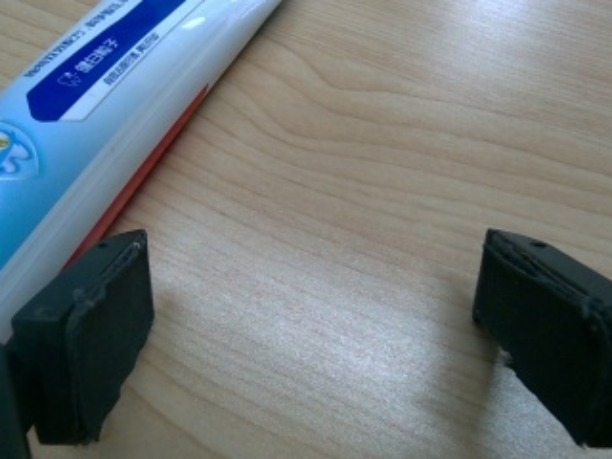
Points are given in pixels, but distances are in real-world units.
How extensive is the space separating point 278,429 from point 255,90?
104 mm

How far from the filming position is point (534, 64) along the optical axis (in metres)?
0.153

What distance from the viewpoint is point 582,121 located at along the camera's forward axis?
14.0 centimetres

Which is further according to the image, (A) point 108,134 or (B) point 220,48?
(B) point 220,48

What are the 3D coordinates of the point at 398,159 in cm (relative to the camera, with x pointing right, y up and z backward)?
(2.8, 2.1, -13.0)

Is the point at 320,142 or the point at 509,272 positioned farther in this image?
the point at 320,142

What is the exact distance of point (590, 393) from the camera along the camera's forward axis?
63 mm

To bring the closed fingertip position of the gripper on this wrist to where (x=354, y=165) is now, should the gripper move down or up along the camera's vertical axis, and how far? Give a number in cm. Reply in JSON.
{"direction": "up", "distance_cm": 2.6}

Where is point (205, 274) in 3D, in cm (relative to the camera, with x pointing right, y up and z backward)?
(-2.7, -1.2, -10.9)

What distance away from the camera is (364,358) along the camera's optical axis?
0.332 feet

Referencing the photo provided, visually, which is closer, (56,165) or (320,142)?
(56,165)

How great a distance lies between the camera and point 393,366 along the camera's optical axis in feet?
0.331

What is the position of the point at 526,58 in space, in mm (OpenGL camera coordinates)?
(79, 61, -154)

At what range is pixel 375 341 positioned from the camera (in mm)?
103

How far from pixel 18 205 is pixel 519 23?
0.178m

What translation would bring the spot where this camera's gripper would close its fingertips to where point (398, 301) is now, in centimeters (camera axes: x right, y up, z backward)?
(2.3, -1.2, 0.4)

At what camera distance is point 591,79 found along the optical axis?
150mm

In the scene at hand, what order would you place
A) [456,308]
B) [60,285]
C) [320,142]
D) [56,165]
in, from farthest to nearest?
1. [320,142]
2. [456,308]
3. [56,165]
4. [60,285]

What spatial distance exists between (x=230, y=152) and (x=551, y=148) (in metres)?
0.100

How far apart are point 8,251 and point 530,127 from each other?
14.9 cm

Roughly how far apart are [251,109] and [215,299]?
65 mm

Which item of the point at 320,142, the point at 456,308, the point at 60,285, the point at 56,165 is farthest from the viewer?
the point at 320,142

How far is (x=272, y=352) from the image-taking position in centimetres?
10.1

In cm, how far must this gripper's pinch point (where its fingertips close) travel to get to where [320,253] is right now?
0.3

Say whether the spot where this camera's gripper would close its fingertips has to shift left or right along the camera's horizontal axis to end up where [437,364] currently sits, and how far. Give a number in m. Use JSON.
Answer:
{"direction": "right", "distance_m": 0.030}

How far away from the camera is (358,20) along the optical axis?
160mm

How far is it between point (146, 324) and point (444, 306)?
0.073m
